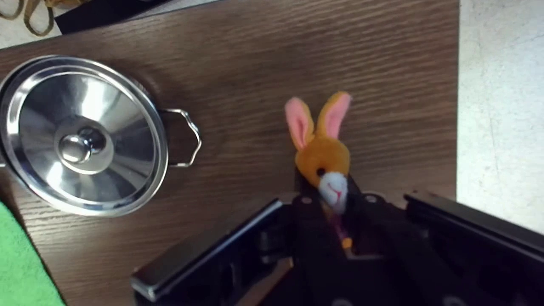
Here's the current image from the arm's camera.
closer one? the spot at (467,106) / the plush rabbit doll near (321,158) Answer: It looks like the plush rabbit doll near (321,158) is nearer.
how far is it the spot at (467,106) to the plush rabbit doll near (321,158) Answer: I'd say 86.8 centimeters.
Between the spot at (377,293) and the spot at (43,117), how much farther out is the latter? Answer: Roughly 10.5 centimeters farther from the camera.
How much is the distance from the spot at (43,117) to the spot at (525,120)? Answer: I get 106.1 centimeters.
I'm wondering how far the spot at (231,75) is from the spot at (262,105). Answer: It's about 2.7 centimeters.
Which of the spot at (525,120) and the spot at (434,207) is the camera farther from? Answer: That's the spot at (525,120).
